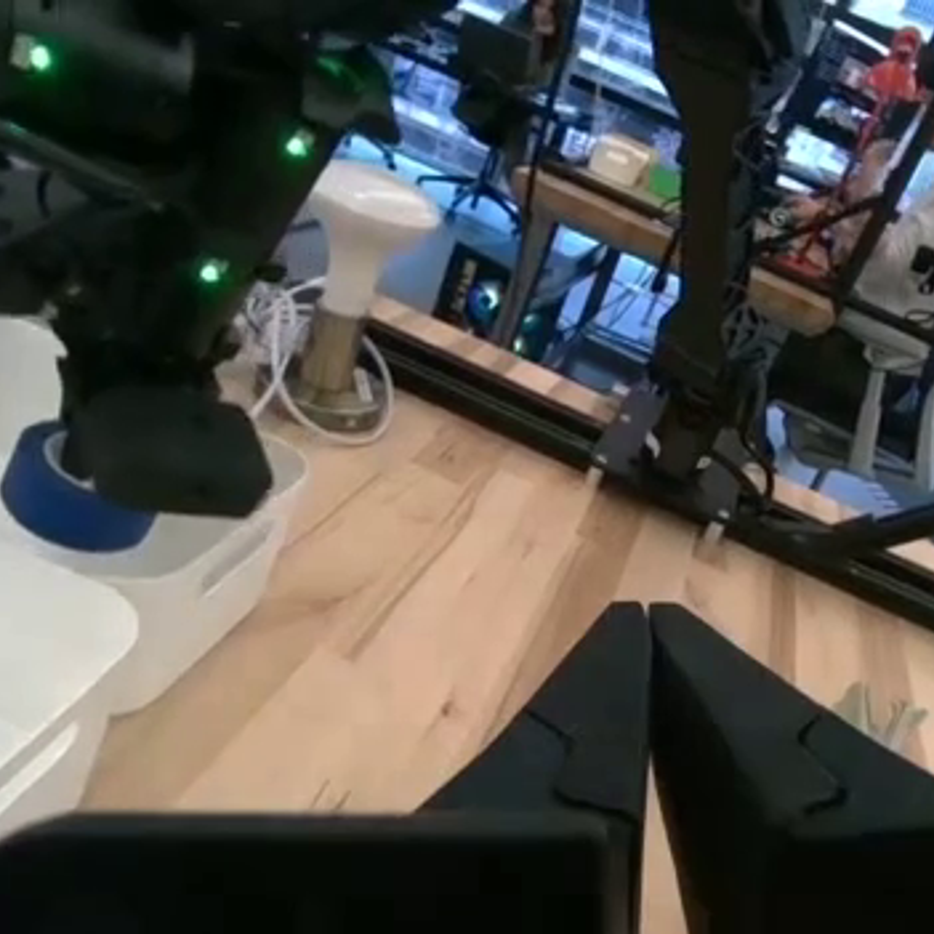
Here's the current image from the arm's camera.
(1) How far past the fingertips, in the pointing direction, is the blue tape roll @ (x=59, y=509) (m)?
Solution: 0.224 m along the approach axis.
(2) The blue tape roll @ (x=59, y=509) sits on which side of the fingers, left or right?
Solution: Easy: left.
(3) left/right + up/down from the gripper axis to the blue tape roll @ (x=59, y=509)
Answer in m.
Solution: You'd move 0.216 m left and 0.071 m down.
